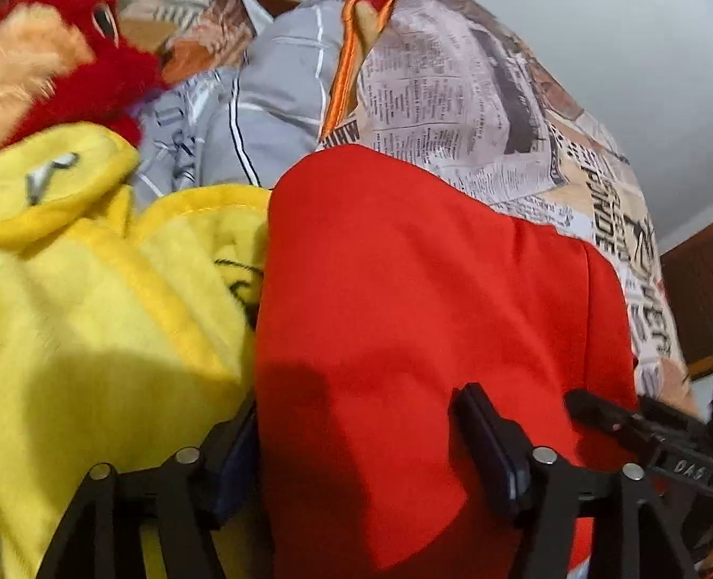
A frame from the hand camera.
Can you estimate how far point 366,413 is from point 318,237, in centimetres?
6.3 centimetres
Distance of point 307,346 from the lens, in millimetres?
95 millimetres
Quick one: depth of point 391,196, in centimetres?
13.5 centimetres
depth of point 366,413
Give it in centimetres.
8.6 centimetres
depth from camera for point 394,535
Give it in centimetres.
6.7 centimetres
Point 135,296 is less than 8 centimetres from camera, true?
No
